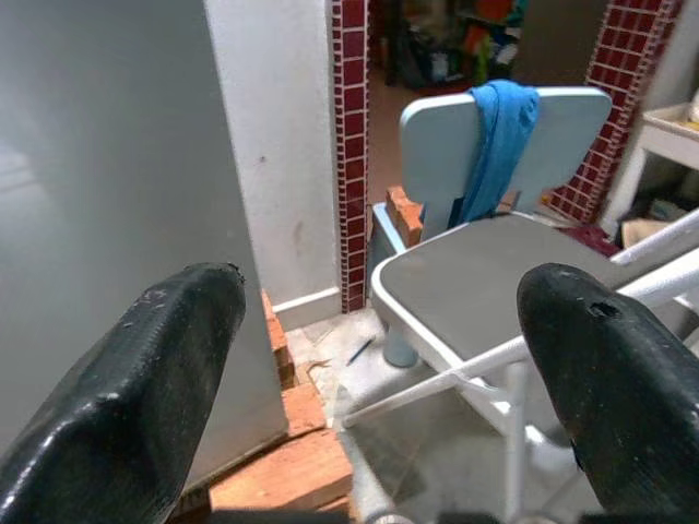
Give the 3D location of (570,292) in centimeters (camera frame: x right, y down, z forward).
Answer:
(4.1, 0.6, 8.4)

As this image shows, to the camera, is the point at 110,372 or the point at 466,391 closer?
the point at 110,372

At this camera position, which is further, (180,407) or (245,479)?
(245,479)

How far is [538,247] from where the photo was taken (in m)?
0.801

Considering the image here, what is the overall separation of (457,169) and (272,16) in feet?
1.375

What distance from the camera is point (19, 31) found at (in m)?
0.305

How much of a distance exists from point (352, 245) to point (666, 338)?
1035 millimetres

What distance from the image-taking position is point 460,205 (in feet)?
2.785

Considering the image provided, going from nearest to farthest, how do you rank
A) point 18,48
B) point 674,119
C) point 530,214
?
point 18,48 < point 530,214 < point 674,119

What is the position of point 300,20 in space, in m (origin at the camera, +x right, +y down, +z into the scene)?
(-0.094, -0.435, 0.799)

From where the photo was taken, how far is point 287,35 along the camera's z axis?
0.803 m

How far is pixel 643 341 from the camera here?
67mm

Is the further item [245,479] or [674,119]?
[674,119]

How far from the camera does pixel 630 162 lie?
1.360 m

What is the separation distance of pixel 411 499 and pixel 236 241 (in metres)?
0.646

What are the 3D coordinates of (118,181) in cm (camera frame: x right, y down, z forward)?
(-20.4, -7.0, 38.7)

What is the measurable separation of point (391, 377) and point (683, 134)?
3.406 feet

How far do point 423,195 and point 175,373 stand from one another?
778 millimetres

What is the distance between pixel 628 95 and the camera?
1.272 meters

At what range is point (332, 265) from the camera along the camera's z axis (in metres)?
1.135

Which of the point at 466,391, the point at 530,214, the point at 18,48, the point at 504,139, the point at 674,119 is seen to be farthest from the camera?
the point at 674,119

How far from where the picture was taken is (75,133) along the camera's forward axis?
35.2cm

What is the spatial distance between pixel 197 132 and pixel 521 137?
54.6cm
